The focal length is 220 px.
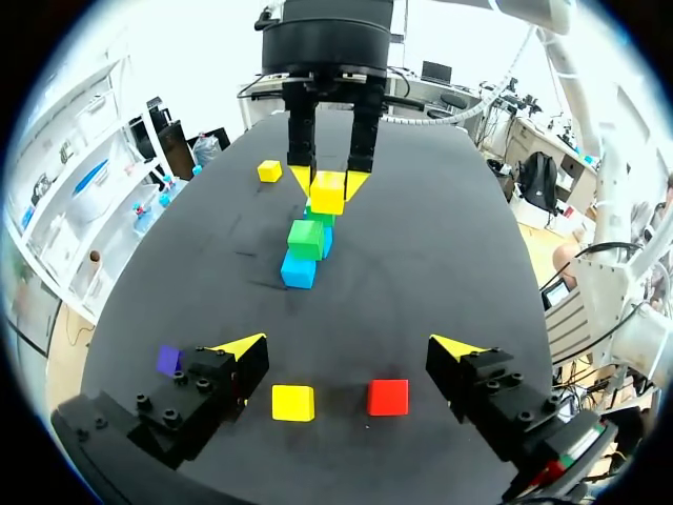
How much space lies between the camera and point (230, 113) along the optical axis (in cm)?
205.6

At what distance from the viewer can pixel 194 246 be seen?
0.906 feet

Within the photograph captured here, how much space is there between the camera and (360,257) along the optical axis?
0.27 metres

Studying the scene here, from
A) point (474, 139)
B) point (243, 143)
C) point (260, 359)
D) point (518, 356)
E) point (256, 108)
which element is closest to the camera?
point (260, 359)

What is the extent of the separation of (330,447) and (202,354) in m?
0.15

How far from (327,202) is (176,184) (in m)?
1.43

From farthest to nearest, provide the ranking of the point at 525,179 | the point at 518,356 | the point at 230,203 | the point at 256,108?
the point at 256,108 > the point at 525,179 > the point at 230,203 > the point at 518,356

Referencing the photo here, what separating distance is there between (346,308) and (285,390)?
10.6 centimetres

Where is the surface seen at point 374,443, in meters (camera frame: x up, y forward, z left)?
(-0.164, 0.142, -0.025)

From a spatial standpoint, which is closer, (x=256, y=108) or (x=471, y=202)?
(x=471, y=202)

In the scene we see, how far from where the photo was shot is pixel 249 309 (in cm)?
22.1

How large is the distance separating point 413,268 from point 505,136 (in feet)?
7.99

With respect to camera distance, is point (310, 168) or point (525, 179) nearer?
point (310, 168)

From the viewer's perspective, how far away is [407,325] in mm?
213

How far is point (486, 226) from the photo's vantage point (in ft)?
1.00

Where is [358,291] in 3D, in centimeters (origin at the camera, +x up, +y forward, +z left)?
(-3.8, 23.7, -1.2)

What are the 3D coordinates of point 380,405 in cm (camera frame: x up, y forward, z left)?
(-11.5, 14.2, -2.6)

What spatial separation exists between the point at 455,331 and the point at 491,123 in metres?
2.68

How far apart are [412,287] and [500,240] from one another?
183 mm

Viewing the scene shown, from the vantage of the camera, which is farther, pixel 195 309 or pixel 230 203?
pixel 230 203

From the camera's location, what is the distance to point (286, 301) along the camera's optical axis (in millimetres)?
230

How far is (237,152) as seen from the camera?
1.524ft

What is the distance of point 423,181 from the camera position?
37.1 cm
